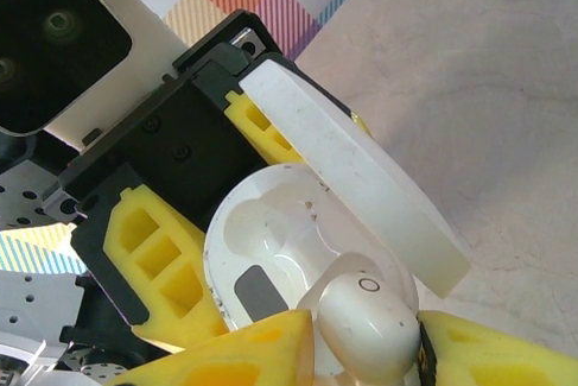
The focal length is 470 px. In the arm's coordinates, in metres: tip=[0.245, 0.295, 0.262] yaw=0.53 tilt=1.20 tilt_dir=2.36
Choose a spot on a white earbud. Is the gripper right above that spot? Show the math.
White earbud: pixel (368, 317)
Going straight down, the gripper lands at: (363, 334)
Offset right in the image: about 0.009 m
Offset up in the image: about -0.002 m
Image right, in the arm's axes = (cos(yaw), sin(yaw)) = (cos(0.53), sin(0.53)) = (0.863, 0.506)
Image up, in the arm's axes = (-sin(yaw), cos(yaw)) = (-0.506, 0.863)
Move = offset right * image right + offset up * image up = 0.009 * (0.863, 0.506) + (-0.002) * (-0.506, 0.863) = (0.009, 0.003) m
New position = tip + move = (0.245, 0.295) + (0.009, 0.003) = (0.254, 0.298) m
Distance to move = sqrt(0.009^2 + 0.003^2) = 0.009 m
Lined up (within 0.02 m)? 0.009 < 0.02, so yes
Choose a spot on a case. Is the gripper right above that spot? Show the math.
Case: pixel (261, 228)
Going straight down, the gripper lands at: (363, 334)
Offset right in the image: about -0.022 m
Offset up in the image: about 0.026 m
Image right, in the arm's axes = (cos(yaw), sin(yaw)) = (cos(0.53), sin(0.53)) = (0.863, 0.506)
Image up, in the arm's axes = (-sin(yaw), cos(yaw)) = (-0.506, 0.863)
Move = offset right * image right + offset up * image up = -0.022 * (0.863, 0.506) + 0.026 * (-0.506, 0.863) = (-0.032, 0.011) m
New position = tip + move = (0.245, 0.295) + (-0.032, 0.011) = (0.213, 0.306) m
Distance to move = sqrt((-0.032)^2 + 0.011^2) = 0.034 m
Lined up (within 0.02 m)? 0.034 >= 0.02, so no
